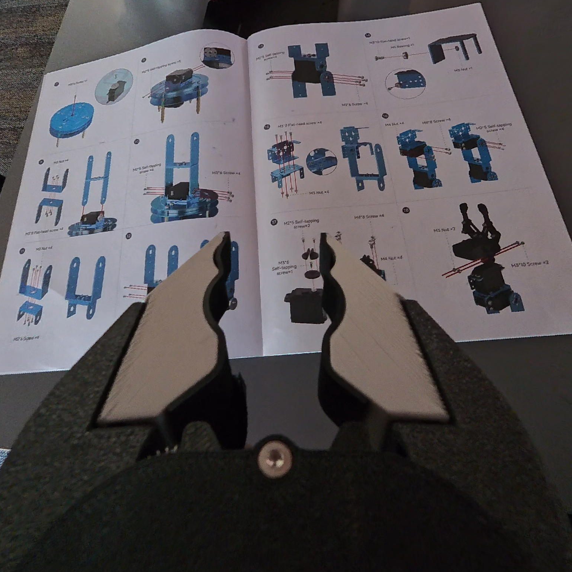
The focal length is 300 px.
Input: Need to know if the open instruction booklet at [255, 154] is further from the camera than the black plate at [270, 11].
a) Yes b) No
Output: b
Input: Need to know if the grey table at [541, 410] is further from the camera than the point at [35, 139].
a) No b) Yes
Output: a
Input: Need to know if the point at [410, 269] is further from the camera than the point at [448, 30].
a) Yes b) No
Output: b
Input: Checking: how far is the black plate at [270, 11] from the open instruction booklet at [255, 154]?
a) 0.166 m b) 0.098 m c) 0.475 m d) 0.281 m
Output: a
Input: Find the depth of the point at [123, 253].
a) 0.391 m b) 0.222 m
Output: b
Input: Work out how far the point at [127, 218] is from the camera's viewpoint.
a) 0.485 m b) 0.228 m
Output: b
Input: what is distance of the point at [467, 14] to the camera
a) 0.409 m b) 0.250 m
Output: b
